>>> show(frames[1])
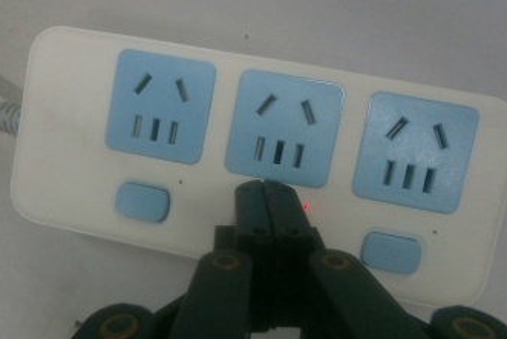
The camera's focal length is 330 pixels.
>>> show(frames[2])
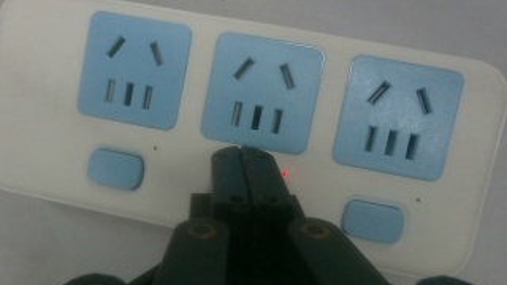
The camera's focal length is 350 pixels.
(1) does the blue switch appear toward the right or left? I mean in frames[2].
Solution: Left
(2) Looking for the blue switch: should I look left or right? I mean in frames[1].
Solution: Left
